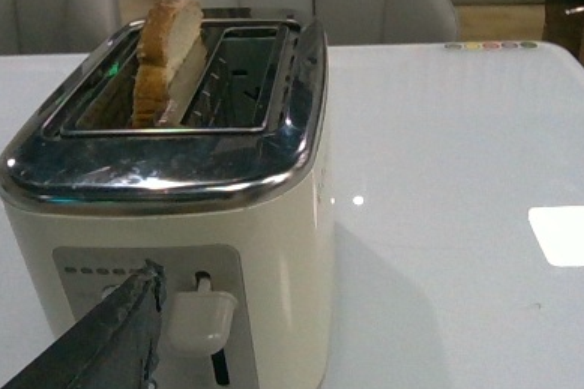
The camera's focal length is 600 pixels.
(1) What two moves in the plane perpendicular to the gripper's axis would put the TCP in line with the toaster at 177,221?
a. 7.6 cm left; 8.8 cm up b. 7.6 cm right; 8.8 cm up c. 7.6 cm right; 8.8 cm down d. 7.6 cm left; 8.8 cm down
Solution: d. 7.6 cm left; 8.8 cm down
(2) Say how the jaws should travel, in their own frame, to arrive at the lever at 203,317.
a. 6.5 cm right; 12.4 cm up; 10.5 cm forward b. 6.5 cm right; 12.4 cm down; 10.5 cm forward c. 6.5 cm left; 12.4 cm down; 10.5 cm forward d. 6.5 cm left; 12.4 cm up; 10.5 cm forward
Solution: c. 6.5 cm left; 12.4 cm down; 10.5 cm forward
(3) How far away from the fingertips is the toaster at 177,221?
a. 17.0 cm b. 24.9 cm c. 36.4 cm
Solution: a. 17.0 cm
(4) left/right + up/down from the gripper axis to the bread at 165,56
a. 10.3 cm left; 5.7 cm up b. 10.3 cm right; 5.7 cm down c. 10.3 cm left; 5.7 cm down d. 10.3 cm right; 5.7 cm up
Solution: c. 10.3 cm left; 5.7 cm down
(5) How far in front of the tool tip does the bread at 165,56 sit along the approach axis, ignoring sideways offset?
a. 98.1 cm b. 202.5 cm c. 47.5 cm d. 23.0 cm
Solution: d. 23.0 cm
